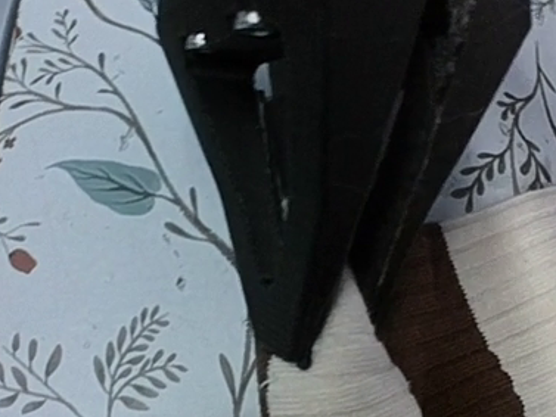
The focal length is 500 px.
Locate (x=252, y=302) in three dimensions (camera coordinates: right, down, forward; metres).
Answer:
(-0.005, 0.019, 0.101)

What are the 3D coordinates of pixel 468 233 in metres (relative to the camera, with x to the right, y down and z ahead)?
(0.050, 0.007, 0.125)

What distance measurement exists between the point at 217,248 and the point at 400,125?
6.0 centimetres

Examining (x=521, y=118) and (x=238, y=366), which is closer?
(x=238, y=366)

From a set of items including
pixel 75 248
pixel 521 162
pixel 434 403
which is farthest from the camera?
pixel 521 162

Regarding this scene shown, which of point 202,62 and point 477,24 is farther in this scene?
point 202,62

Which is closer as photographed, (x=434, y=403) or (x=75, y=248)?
(x=434, y=403)

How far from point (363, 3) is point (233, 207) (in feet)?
0.180

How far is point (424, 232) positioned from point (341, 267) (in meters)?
0.045

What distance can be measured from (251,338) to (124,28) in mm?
110

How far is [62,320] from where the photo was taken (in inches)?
4.54

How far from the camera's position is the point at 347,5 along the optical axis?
0.202 feet

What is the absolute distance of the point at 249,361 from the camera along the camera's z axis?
114 mm

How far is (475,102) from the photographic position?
0.082 m

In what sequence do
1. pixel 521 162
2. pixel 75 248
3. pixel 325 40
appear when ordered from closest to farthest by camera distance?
pixel 325 40, pixel 75 248, pixel 521 162

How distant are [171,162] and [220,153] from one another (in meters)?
0.036

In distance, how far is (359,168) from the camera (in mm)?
76

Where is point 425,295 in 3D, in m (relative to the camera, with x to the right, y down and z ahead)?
(0.034, 0.020, 0.113)

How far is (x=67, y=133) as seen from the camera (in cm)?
13.8

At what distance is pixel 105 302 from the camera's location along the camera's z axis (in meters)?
0.118

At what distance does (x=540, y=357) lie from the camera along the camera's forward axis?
10.9 cm

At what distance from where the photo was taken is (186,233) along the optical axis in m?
0.127

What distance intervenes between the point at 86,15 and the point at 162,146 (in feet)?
0.214
